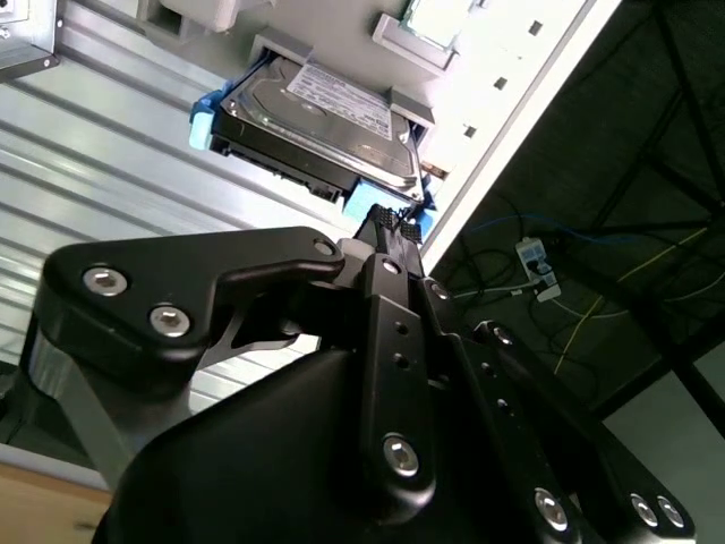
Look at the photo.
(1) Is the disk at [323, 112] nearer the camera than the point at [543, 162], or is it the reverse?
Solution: The disk at [323, 112].
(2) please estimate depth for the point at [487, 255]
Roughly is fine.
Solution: Approx. 1.4 m.
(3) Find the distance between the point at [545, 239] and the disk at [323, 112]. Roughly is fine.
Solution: Approx. 1.2 m.
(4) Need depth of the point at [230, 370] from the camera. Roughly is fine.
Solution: Approx. 0.5 m.
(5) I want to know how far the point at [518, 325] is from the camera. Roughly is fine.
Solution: Approx. 1.5 m.
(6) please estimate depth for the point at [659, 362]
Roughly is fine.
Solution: Approx. 1.5 m.
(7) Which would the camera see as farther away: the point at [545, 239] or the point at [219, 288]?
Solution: The point at [545, 239].
